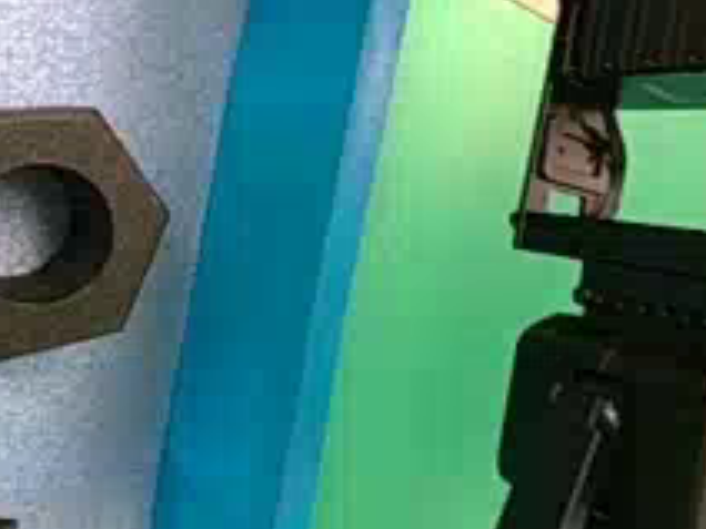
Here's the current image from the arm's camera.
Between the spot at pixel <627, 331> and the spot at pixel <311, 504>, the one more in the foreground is the spot at pixel <627, 331>.
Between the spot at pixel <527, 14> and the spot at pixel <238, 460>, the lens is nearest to the spot at pixel <238, 460>.
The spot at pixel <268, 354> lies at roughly 307 millimeters from the camera.
